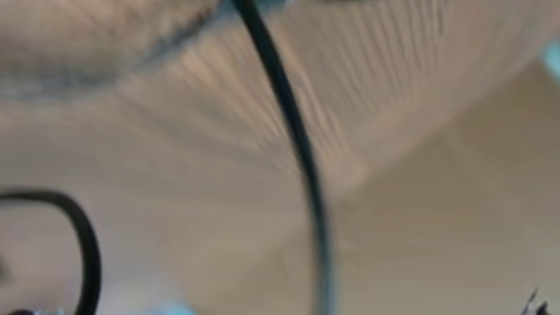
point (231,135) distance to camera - 34.6 centimetres.
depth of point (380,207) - 90.7 centimetres.
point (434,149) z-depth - 89.7 centimetres.
